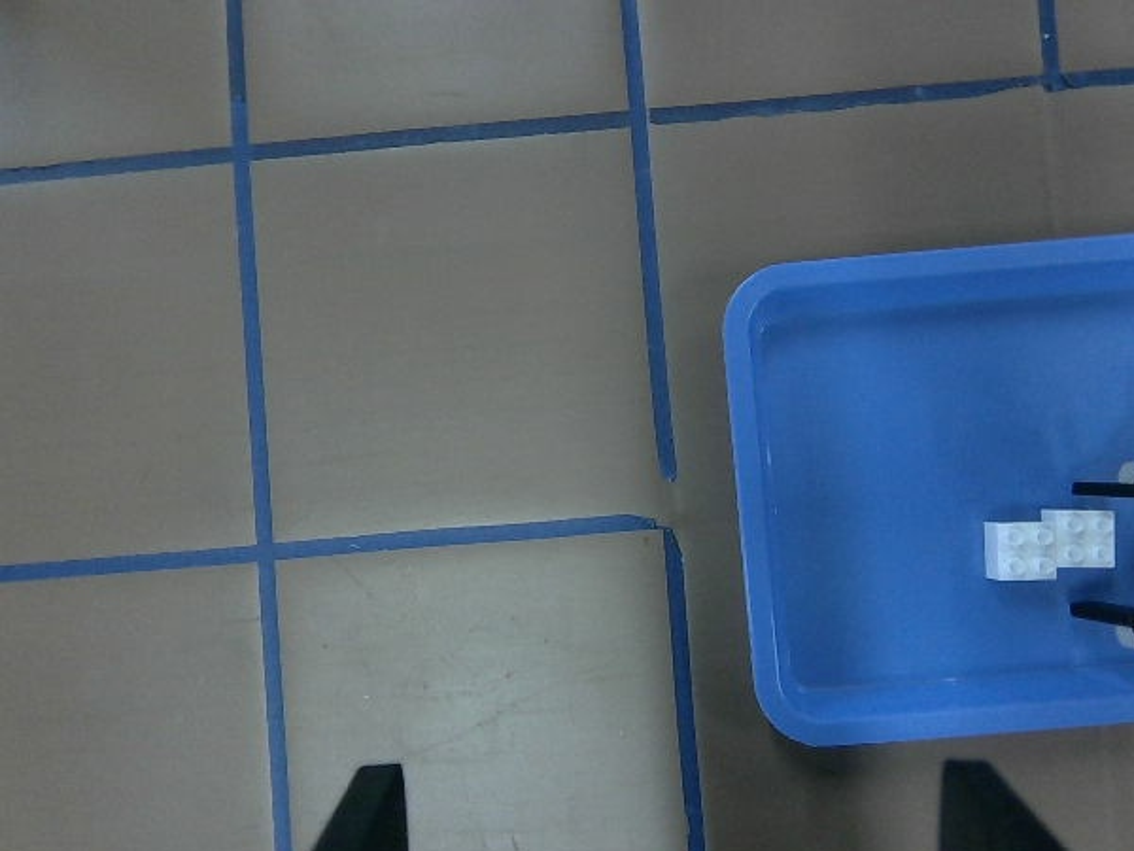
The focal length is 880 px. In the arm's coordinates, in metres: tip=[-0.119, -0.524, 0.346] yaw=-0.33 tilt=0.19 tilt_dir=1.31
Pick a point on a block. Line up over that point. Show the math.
Block: pixel (1017, 549)
Where the gripper would land: (646, 603)
Gap right in the picture ≈ 0.208 m
Gap up in the picture ≈ 0.029 m
Picture right, in the arm's axes = (cos(yaw), sin(yaw)) = (cos(-0.33), sin(-0.33)) = (0.946, -0.324)
Picture up, in the arm's axes = (-sin(yaw), cos(yaw)) = (0.324, 0.946)
Move = gap right * picture right + gap up * picture up = 0.208 * (0.946, -0.324) + 0.029 * (0.324, 0.946) = (0.206, -0.040) m
Target = tip + move = (-0.119, -0.524) + (0.206, -0.040) = (0.087, -0.564) m
Distance to move = sqrt(0.206^2 + (-0.040)^2) = 0.210 m
Already lined up (within 0.02 m)? 0.210 >= 0.02, so no
